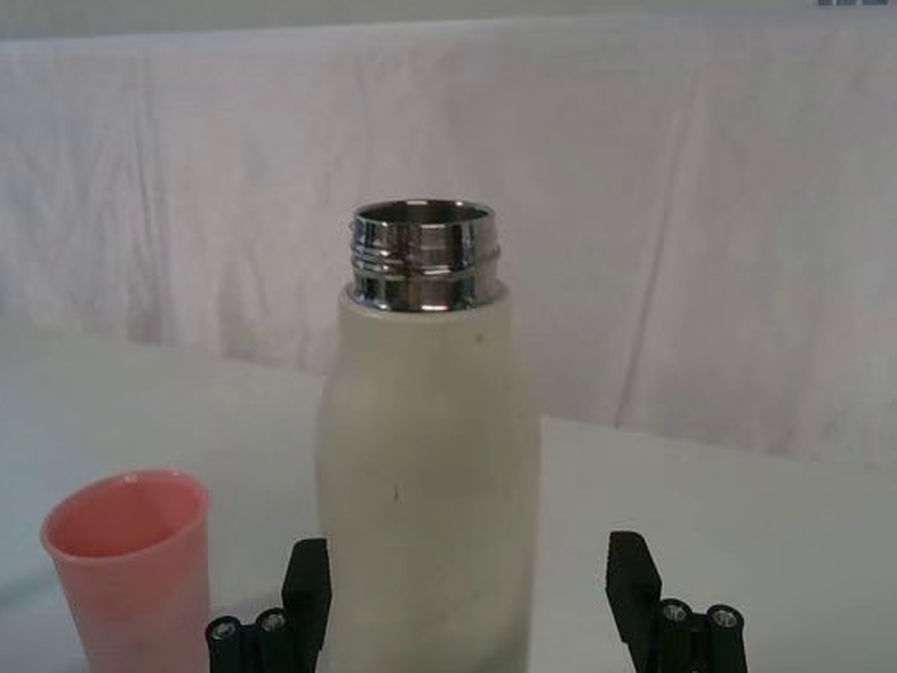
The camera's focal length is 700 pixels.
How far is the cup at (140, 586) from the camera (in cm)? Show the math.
Real size ~ 5.8 cm
Opposite edges: (64, 588), (208, 585)
Apparent size = sqrt((208 - 64)**2 + (588 - 585)**2) = 144 px
Depth = focal length * real size / apparent size = 700 * 5.8 / 144 = 28.2 cm
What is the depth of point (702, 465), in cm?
49.4
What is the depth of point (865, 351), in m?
0.521
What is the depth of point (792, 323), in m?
0.532
